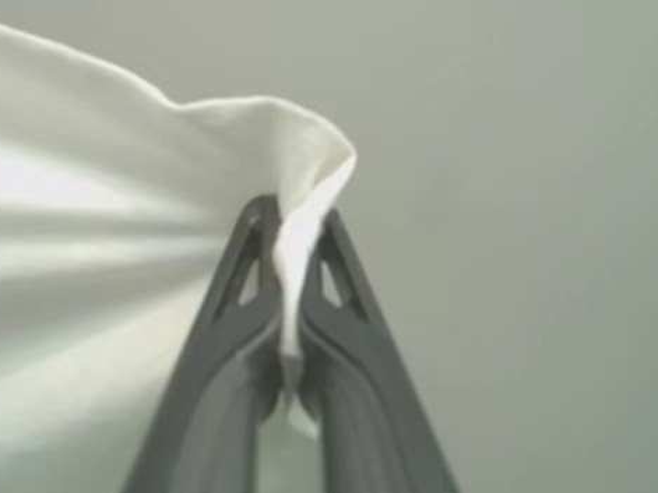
Any idea how far the spot at x=479, y=249 is from the spot at x=562, y=62?
(A) 13.0 cm
(B) 18.4 cm
Answer: (A) 13.0 cm
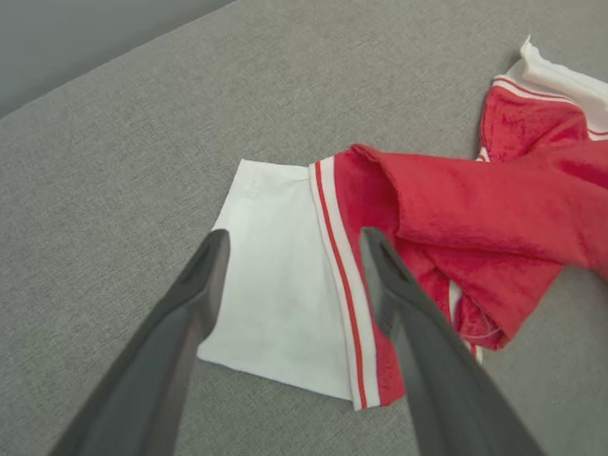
Any idea how far the spot at x=493, y=5 is from the spot at x=28, y=69?
(A) 55.3 cm
(B) 89.6 cm
Answer: (A) 55.3 cm
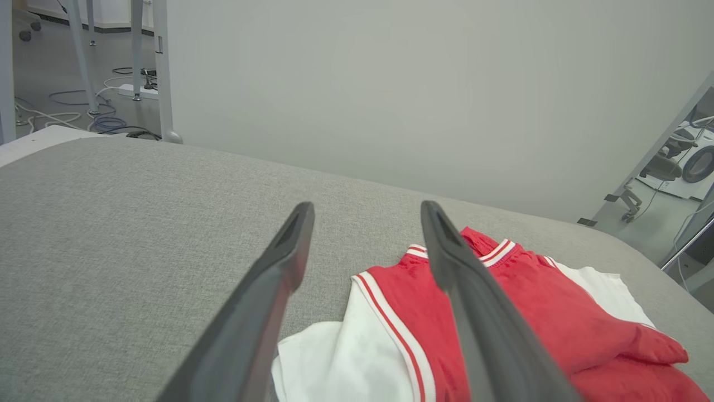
Any idea how far the spot at x=208, y=118 is from the spot at x=131, y=80?
(A) 573.9 cm
(B) 283.1 cm
(C) 139.6 cm
(D) 1163.7 cm
Answer: (C) 139.6 cm
